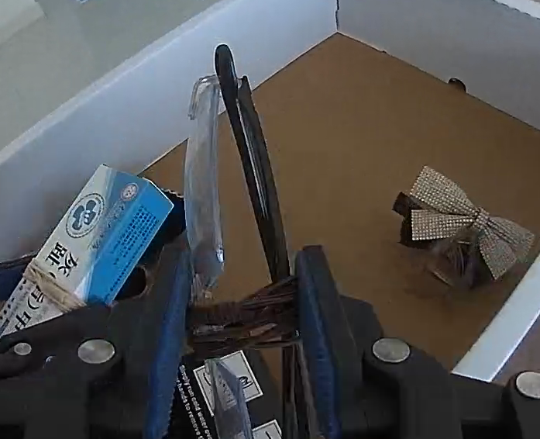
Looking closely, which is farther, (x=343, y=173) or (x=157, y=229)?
(x=343, y=173)

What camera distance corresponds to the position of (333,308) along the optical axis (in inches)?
3.80

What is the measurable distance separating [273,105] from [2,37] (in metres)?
1.875

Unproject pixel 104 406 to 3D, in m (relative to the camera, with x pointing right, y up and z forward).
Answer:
(-0.027, -0.032, 0.072)

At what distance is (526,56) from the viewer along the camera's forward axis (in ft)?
1.026

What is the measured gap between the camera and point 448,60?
0.380 meters

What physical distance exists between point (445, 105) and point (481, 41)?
2.59 inches

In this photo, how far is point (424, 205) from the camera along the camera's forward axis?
0.281 m

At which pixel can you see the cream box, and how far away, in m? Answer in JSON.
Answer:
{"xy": [107, 234], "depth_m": 0.208}

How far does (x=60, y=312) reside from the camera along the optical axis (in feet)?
0.648

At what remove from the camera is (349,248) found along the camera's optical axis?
1.080 feet

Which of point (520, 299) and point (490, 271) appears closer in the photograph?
point (520, 299)

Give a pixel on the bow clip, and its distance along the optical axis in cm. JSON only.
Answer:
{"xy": [463, 226], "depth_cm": 27.1}

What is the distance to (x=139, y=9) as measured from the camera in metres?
1.732

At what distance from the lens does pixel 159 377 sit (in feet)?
0.265

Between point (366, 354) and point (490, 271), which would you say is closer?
point (366, 354)

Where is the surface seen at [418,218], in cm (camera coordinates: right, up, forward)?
(9.0, -0.1, 28.0)

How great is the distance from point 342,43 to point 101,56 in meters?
1.378

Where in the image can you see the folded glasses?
(204,195)

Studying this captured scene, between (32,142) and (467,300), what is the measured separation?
32.0 centimetres
